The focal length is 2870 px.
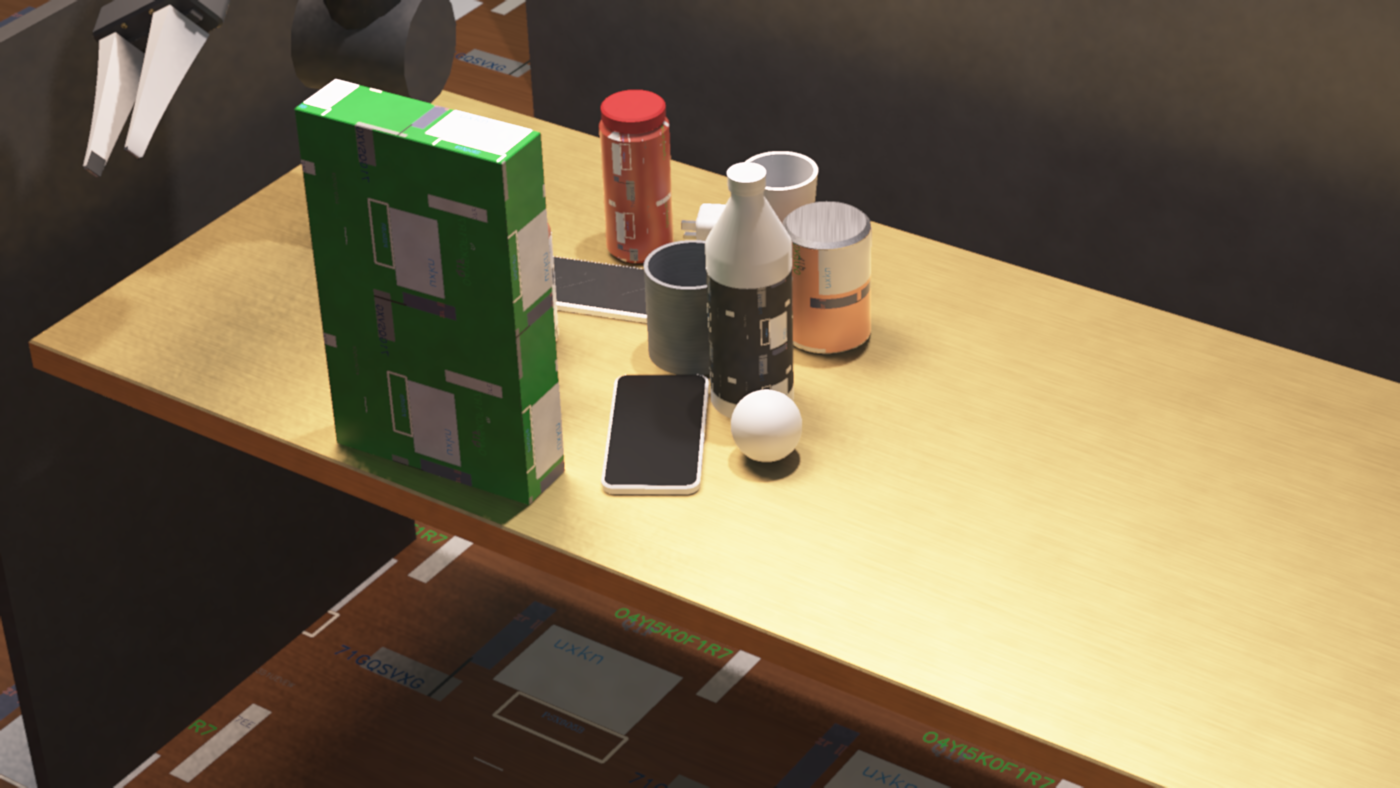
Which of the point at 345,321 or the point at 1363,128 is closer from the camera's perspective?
the point at 345,321

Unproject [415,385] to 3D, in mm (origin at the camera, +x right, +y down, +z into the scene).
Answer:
(-222, -7, 2242)

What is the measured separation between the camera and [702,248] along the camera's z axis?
240.6 cm

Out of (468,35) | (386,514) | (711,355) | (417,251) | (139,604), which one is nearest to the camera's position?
(417,251)

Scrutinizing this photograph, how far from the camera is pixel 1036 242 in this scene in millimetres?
2732

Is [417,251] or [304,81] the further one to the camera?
[304,81]

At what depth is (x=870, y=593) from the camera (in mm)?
2141

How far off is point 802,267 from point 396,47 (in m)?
0.406

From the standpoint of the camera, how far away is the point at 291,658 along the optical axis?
3.054m

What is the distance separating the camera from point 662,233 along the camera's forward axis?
2528 mm

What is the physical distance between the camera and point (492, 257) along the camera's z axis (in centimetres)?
212.7

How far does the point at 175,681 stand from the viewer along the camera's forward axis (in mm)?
2927

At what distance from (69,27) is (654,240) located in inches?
21.51

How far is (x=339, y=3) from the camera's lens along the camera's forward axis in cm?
246.5

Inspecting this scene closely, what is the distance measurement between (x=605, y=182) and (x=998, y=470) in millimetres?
469

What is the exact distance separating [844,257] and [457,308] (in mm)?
356

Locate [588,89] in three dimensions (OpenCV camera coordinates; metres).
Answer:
(-0.115, -0.315, 2.971)
